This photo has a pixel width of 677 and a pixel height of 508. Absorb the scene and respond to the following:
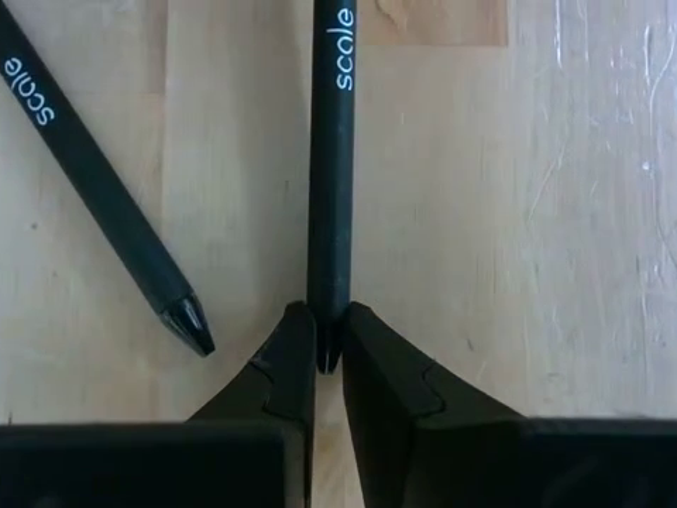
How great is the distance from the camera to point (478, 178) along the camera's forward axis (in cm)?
10.3

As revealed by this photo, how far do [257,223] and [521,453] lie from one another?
6.9 cm

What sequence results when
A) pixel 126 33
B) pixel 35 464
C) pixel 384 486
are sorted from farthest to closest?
pixel 126 33
pixel 384 486
pixel 35 464

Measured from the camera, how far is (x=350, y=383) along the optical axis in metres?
0.09

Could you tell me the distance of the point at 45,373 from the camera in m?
0.09

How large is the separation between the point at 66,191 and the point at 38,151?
11mm

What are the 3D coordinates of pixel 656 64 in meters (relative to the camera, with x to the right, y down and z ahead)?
(0.071, -0.042, 0.109)

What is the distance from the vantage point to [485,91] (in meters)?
0.10

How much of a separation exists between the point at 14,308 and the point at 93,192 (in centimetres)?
3.0

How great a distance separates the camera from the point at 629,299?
10.5 cm

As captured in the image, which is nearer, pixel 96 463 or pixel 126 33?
pixel 96 463

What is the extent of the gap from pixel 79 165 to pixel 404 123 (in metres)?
0.07

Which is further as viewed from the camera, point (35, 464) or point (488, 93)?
point (488, 93)

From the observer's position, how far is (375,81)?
0.10 metres

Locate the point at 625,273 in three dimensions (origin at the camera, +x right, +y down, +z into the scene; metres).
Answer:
(0.062, 0.004, 0.105)

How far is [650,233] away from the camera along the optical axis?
4.20 inches

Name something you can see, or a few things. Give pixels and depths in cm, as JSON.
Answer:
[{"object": "slim black pen", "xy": [330, 168], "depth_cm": 8.9}]

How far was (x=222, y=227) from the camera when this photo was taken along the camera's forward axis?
0.311ft
